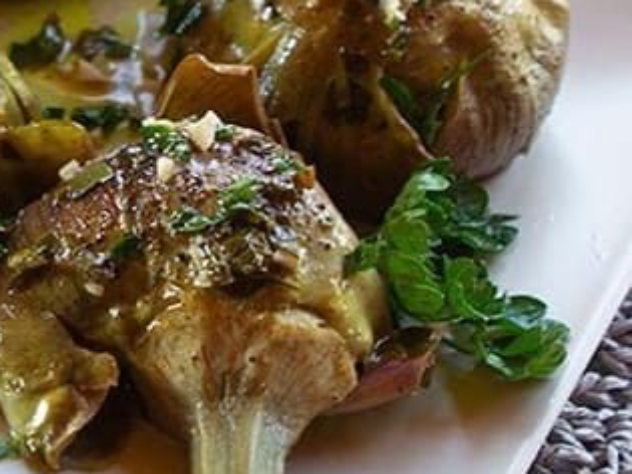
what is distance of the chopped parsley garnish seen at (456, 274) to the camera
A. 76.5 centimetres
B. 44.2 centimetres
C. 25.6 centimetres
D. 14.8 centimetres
A
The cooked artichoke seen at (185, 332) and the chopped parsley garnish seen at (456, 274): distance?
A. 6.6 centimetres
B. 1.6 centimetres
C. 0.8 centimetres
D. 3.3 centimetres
A
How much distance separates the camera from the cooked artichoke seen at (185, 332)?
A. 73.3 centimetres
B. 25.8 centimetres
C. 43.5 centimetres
A
